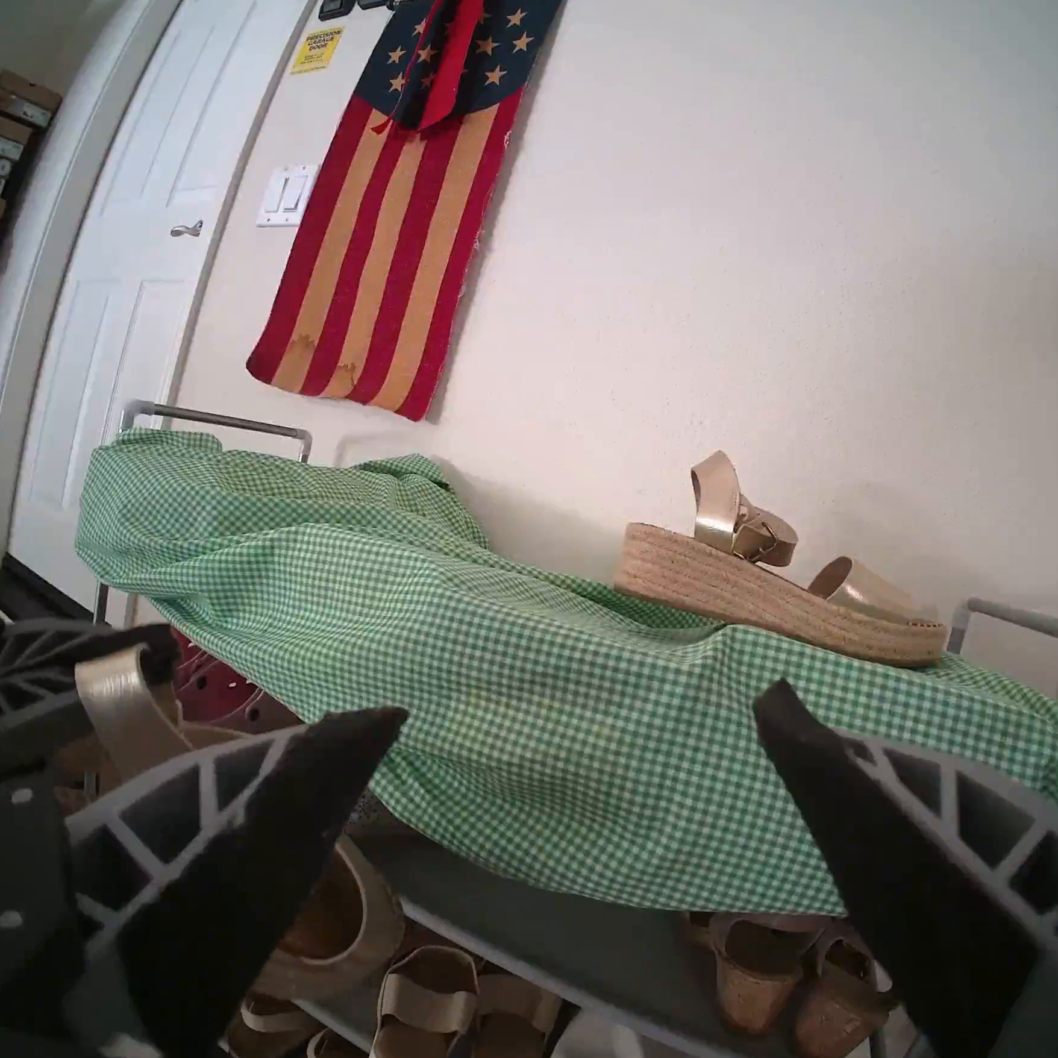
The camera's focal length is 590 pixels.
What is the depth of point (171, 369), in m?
0.978
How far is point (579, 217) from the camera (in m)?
0.730
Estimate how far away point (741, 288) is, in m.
0.658
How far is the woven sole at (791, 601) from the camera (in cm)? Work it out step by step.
Actual size ~ 24.8 cm
Edge pixels: (621, 554), (944, 645)
Size in pixels = sqrt((944 - 621)**2 + (645 - 554)**2) = 336 px
Depth = focal length * actual size / size in pixels = 590 * 24.8 / 336 = 43.5 cm
